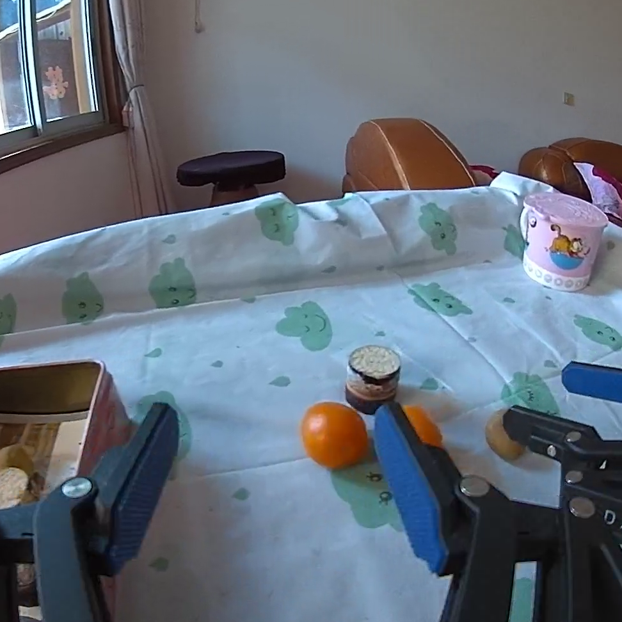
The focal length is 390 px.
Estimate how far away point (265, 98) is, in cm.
216.4
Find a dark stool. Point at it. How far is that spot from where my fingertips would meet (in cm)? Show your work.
Where the fingertips would meet: at (273, 412), depth ≈ 13.1 cm
Dark stool: at (231, 171), depth ≈ 189.4 cm
Ahead = object depth - fingertip depth = 189.4 - 13.1 = 176.3 cm
Right of the fingertips ≈ -21.4 cm
Down from the fingertips ≈ -74.3 cm
Straight-line distance = √(ahead² + right² + down²) = √(176.3² + (-21.4)² + (-74.3)²) = 192.5 cm
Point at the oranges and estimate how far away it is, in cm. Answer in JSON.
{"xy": [334, 434], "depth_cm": 18.6}
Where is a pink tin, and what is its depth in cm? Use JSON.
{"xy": [97, 385], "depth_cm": 19.0}
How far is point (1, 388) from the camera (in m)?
0.213
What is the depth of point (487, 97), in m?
1.970
